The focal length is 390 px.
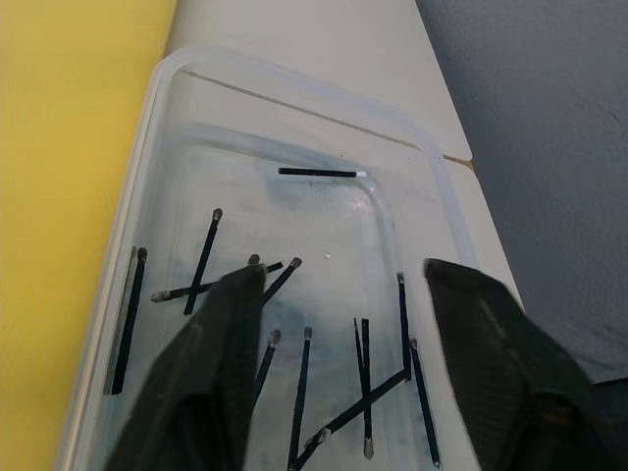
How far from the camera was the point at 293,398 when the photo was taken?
0.164 metres

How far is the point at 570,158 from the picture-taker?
354 millimetres

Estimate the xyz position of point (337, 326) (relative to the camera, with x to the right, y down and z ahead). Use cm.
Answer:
(1.2, 4.6, 19.3)

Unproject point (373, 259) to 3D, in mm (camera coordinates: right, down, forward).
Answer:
(35, 15, 227)

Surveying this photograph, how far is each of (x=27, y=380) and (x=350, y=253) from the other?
0.506 ft

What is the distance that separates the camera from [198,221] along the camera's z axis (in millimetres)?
188

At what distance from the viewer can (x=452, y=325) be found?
8.5cm

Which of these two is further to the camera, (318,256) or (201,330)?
(318,256)

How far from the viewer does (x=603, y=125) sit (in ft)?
1.089

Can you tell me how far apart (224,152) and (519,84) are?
33.8cm

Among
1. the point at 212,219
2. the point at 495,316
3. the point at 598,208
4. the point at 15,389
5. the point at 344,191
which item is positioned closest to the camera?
the point at 495,316

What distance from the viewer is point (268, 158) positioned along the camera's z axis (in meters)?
0.233

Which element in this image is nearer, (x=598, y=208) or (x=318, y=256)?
(x=318, y=256)

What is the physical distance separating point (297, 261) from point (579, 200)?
0.298m

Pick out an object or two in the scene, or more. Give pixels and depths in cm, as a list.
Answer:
- matches (305, 363): 17.6 cm

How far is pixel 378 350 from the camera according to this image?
0.196 metres

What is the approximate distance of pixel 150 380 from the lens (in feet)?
0.214

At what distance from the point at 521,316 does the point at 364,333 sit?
0.132 m
